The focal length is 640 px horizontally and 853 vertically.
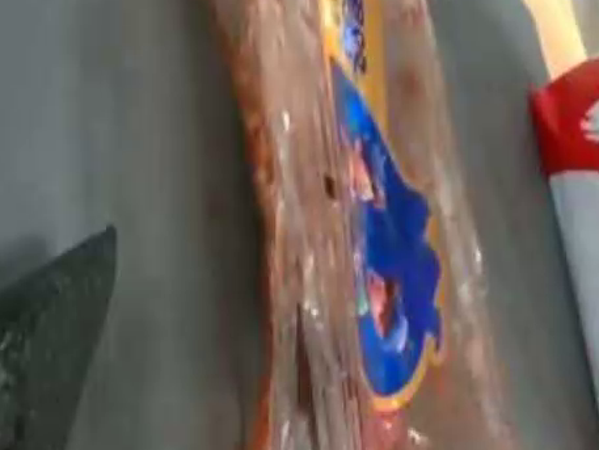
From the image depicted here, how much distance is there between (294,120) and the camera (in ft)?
0.416

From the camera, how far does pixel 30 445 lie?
94mm

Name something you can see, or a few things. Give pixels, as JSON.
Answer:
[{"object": "tray", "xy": [363, 228]}]

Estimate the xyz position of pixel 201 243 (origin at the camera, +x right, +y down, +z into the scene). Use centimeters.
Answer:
(-2.4, 0.3, 16.0)

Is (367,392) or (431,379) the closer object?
(367,392)

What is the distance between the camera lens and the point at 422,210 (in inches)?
6.62

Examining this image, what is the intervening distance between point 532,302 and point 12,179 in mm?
272

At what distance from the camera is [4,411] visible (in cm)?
8.7

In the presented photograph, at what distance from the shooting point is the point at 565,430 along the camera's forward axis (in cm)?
31.2

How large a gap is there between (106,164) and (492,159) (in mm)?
251

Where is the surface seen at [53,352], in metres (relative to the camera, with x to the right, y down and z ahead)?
(-0.039, 0.015, 0.100)

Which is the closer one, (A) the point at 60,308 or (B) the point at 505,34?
(A) the point at 60,308

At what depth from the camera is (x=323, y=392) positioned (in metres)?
0.112

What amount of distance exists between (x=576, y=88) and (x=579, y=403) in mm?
161

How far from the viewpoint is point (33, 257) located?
0.125 m

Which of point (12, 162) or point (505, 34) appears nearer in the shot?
point (12, 162)

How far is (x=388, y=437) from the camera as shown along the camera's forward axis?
0.131 meters

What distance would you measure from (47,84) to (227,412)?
0.222 feet
